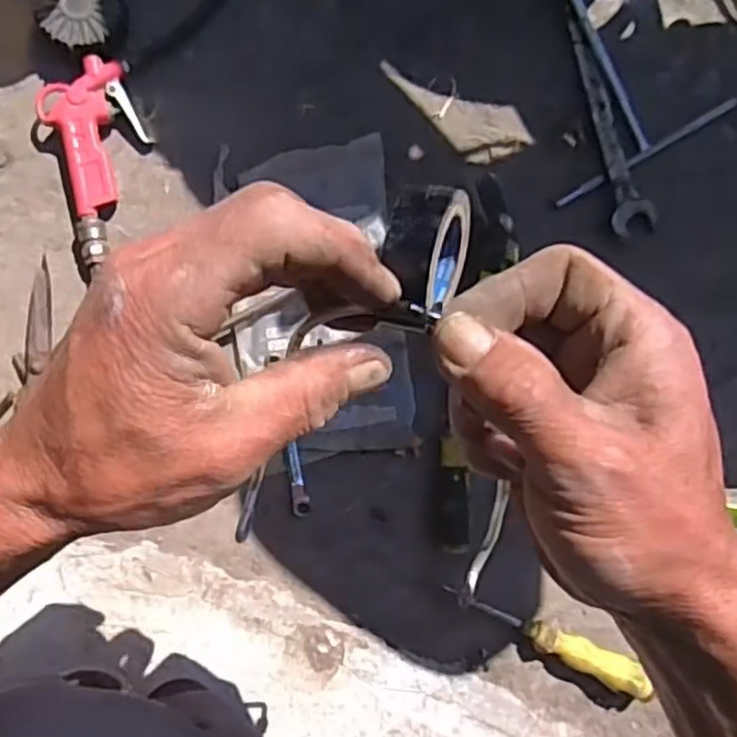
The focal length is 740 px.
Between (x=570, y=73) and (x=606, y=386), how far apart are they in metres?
0.529

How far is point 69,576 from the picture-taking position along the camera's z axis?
0.565 meters

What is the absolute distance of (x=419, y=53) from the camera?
0.672 meters

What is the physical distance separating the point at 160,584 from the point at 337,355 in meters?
0.422

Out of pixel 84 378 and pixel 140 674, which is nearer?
pixel 84 378

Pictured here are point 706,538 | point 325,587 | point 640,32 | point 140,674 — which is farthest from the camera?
point 640,32

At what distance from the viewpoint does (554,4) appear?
0.680 meters

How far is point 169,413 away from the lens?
20.8 centimetres

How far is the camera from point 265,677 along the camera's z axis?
566 mm

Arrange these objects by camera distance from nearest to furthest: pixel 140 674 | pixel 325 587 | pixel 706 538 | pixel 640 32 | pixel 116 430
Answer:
pixel 116 430, pixel 706 538, pixel 140 674, pixel 325 587, pixel 640 32

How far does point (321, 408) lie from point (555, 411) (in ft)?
0.231

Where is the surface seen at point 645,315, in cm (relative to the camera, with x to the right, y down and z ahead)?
(8.5, -1.5, 23.9)

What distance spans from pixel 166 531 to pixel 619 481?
466mm

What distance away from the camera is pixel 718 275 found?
664 millimetres

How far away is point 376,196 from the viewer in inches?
25.40

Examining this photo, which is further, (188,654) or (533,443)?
(188,654)

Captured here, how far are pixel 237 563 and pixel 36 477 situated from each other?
0.407 m

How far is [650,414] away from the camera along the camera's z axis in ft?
0.743

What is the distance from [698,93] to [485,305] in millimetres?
577

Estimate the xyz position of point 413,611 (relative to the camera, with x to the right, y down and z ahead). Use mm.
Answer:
(37, 209, 621)

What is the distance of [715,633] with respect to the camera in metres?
0.230

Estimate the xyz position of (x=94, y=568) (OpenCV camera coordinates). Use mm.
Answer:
(-225, 165, 573)
